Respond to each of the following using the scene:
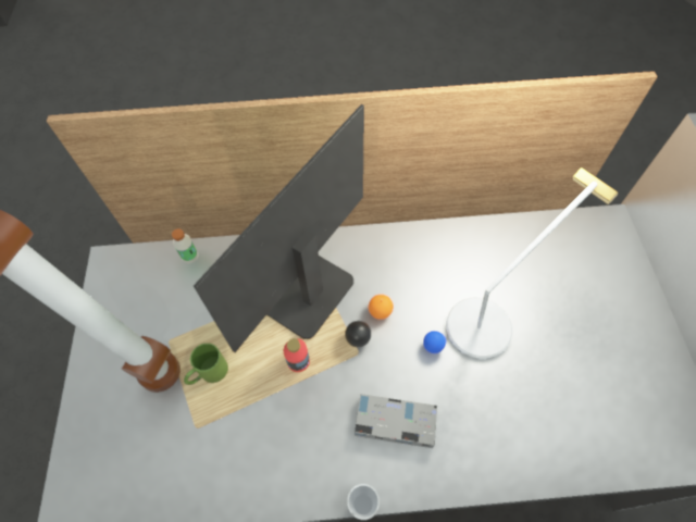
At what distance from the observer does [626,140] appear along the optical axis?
8.292 feet

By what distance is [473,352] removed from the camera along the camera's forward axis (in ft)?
4.146

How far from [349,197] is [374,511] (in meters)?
0.701

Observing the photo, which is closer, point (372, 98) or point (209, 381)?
point (209, 381)

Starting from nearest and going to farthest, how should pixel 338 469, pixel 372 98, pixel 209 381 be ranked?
pixel 338 469 → pixel 209 381 → pixel 372 98

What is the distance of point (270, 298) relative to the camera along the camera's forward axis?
1158mm

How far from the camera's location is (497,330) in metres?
1.293

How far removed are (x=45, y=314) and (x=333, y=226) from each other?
1.498m

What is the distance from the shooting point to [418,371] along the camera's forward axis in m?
1.261

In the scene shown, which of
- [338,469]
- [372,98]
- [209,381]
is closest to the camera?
[338,469]

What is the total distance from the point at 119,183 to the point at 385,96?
81.9cm

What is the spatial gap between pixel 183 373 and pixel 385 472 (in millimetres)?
538

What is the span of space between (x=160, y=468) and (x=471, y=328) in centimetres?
80.0

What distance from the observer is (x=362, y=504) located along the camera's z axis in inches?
43.80

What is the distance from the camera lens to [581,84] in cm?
134.1

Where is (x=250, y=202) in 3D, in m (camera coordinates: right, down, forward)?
(-0.312, -0.187, 1.656)

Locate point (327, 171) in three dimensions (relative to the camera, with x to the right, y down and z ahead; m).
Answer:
(-0.042, -0.188, 1.085)

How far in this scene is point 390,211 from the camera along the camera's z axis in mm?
1764

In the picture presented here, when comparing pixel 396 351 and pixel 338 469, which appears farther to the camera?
pixel 396 351

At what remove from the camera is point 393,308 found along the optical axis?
51.46 inches

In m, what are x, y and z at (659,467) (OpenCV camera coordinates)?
(0.690, 0.456, 1.143)

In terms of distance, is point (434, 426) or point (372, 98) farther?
point (372, 98)

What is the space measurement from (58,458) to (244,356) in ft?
1.531
